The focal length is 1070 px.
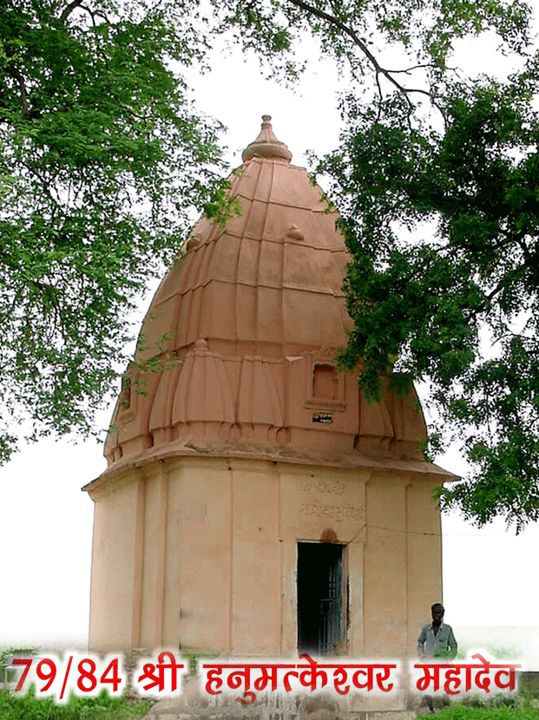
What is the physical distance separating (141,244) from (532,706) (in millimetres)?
5495

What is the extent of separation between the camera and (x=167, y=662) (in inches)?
414

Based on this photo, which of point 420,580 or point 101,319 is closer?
point 101,319

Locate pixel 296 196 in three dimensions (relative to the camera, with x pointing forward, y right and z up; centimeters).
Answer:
(1351, 34, 207)

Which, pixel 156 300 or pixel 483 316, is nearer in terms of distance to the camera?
pixel 483 316

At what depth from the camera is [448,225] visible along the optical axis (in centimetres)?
1085

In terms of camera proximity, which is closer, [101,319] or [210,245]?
[101,319]

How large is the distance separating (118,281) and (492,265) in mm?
3763

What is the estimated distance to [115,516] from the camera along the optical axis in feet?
41.7

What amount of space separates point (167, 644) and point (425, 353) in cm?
398

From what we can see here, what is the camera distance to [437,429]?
34.3ft

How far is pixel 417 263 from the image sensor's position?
423 inches

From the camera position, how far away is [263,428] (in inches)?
460

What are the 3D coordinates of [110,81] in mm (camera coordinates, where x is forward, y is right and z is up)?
(9797, -1460, 2564)

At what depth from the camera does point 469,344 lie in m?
10.3

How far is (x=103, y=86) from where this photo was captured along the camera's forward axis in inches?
387

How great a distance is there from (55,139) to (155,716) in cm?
518

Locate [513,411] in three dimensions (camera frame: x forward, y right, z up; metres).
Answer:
(10.16, 2.33, -0.49)

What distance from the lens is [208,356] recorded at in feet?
38.7

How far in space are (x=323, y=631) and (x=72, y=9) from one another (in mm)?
7219

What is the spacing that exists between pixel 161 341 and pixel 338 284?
2824 millimetres
